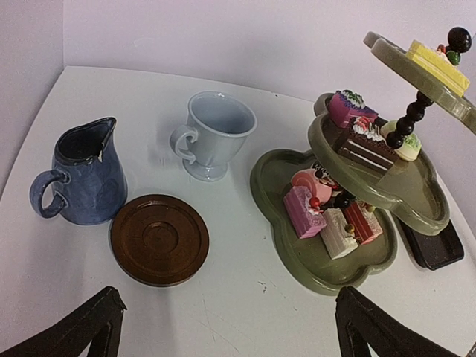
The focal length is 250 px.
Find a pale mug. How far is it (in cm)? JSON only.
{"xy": [216, 133], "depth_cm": 27.2}
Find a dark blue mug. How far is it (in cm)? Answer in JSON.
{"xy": [78, 175], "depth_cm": 20.8}
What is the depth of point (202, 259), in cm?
26.3
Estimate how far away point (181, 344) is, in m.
0.20
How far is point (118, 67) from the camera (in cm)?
47.8
